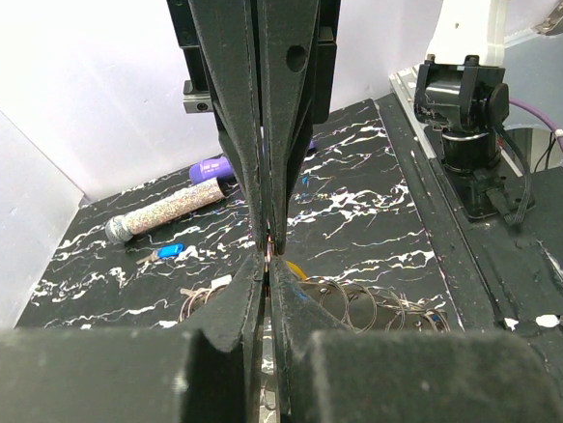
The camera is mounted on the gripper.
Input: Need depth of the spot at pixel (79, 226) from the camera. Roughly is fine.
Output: 817 mm
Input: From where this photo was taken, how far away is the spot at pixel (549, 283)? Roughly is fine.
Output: 362 mm
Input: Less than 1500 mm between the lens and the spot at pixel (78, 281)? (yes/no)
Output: yes
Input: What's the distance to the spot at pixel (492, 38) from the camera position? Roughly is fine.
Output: 379 mm
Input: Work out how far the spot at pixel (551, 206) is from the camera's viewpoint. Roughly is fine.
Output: 414 mm
